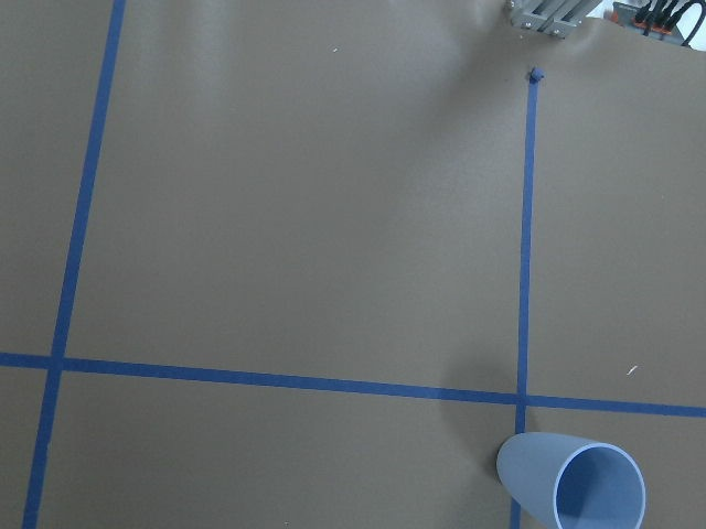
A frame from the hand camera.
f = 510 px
* **pixel column 253, row 21 depth from viewpoint (cm):** 46.5
* **estimated depth of pixel column 136, row 222 (cm):** 42.2
* **pixel column 653, row 475–pixel column 447, row 209 distance (cm):** 33.0
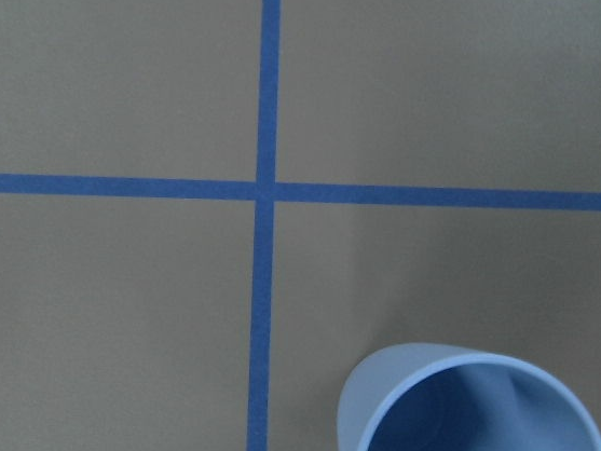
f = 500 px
* **pixel column 483, row 254 depth from viewpoint (cm):** 26.4
* **estimated depth of pixel column 156, row 204 (cm):** 25.4
* **pixel column 285, row 150–pixel column 483, row 254 distance (cm):** 11.7
